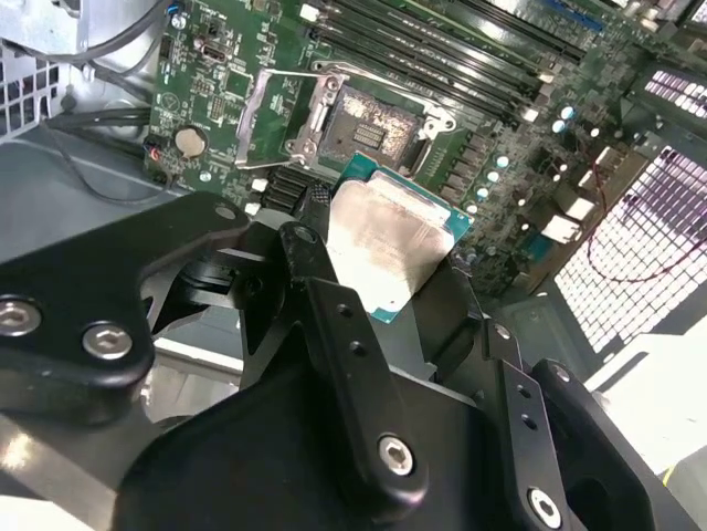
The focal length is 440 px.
**Question:** Is pixel (378, 382) less than 0.056 m away from where the picture was taken?
**Answer:** nope

**Question:** Relative to the camera, is pixel (536, 322) nearer than pixel (78, 270)?
**Answer:** nope

**Question:** How far away from the viewer does pixel (208, 45) sit? [metres] Number only.
**Answer:** 0.259

**Question:** Checking: how far is pixel (345, 160) from my camera right now? [metres] Number only.
**Answer:** 0.308

**Question:** Work out how far pixel (523, 157) is from the camera's viewpoint. [metres] Number only.
**Answer:** 0.308

**Question:** Judge whether pixel (46, 66) lies more than 0.2 m away from the camera.
**Answer:** yep

